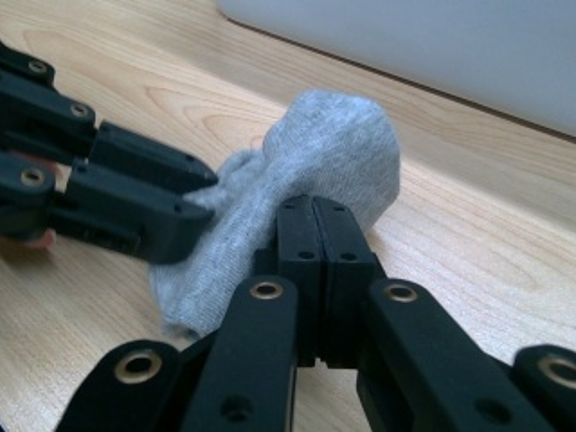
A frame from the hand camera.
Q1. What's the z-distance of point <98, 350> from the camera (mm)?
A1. 131

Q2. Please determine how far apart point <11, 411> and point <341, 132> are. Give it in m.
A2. 0.133

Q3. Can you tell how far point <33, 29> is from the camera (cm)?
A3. 26.2

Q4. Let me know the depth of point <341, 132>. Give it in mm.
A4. 91

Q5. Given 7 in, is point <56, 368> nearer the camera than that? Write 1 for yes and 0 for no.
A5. 1

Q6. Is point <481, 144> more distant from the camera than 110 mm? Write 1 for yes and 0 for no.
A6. 1

